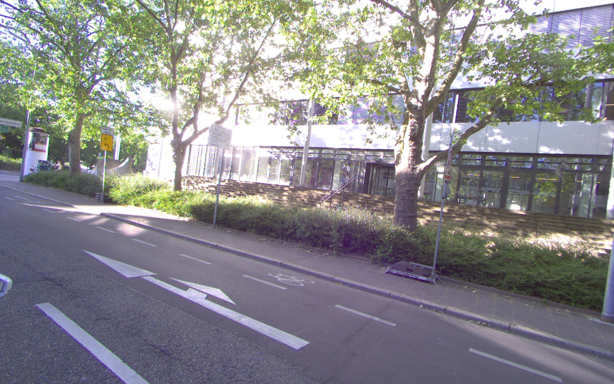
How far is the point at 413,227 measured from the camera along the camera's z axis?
8601mm

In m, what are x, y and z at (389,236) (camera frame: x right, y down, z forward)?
(2.10, 0.88, 8.17)

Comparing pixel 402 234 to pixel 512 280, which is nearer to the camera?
pixel 512 280

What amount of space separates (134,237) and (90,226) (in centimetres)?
178

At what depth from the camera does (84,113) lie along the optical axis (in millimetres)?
19675

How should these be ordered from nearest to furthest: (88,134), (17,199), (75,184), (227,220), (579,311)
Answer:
(579,311)
(227,220)
(17,199)
(75,184)
(88,134)

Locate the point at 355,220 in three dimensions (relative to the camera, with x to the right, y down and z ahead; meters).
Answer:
(1.35, 0.54, 9.03)

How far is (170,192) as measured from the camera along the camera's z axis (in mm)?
13838

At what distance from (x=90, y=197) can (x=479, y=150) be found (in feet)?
71.7

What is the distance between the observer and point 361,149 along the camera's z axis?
22768mm

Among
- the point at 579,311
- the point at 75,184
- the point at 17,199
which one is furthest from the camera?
the point at 75,184

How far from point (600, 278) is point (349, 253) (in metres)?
5.37

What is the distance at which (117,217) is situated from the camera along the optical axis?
37.6 ft

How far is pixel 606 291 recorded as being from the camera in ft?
20.6

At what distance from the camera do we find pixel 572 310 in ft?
20.2

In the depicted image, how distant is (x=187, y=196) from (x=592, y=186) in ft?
64.9

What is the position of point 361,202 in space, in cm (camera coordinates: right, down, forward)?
(285, 10, 1691)

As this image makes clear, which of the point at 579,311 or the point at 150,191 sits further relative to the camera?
the point at 150,191

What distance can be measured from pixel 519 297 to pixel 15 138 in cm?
6559

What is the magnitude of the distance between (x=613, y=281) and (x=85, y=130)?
25659mm

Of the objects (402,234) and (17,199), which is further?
(17,199)

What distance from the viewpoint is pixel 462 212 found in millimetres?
14650

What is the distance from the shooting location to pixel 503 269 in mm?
7224
